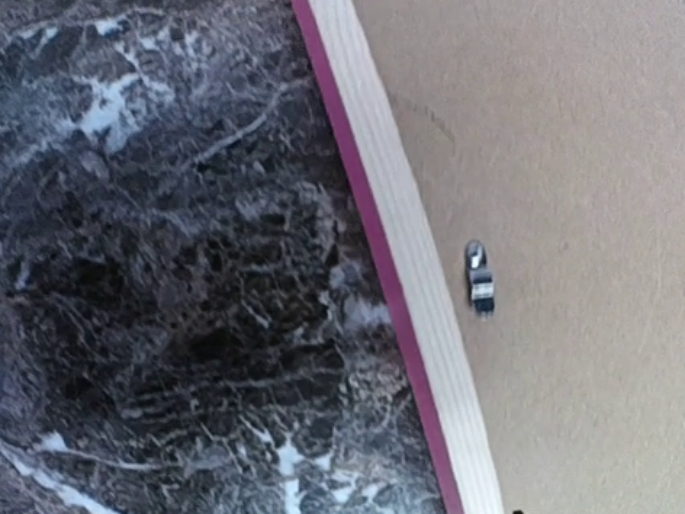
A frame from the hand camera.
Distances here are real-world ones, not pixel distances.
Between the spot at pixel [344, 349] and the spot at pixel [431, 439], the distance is 1.7 inches.
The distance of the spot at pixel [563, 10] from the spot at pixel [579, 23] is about 0.4 inches.
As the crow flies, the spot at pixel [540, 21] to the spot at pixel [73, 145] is 7.5 inches.
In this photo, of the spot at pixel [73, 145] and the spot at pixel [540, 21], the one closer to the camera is the spot at pixel [73, 145].
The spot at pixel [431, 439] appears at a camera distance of 6.2 inches.
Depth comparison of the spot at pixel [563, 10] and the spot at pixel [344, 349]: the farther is the spot at pixel [563, 10].
